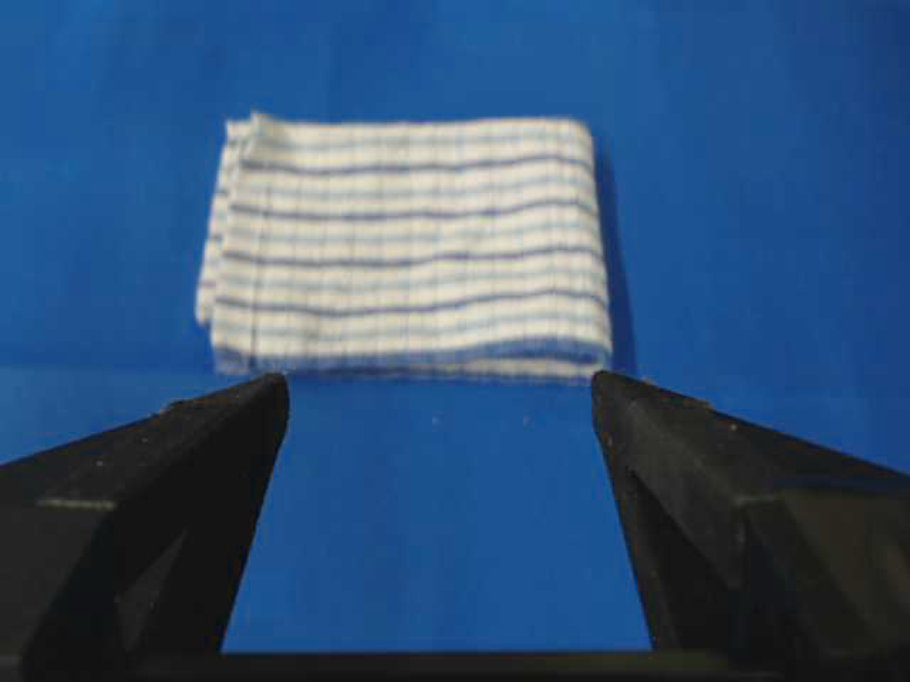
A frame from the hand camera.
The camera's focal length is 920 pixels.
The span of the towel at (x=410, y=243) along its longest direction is 19.0 cm.
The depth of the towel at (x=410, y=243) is 41.2 cm.
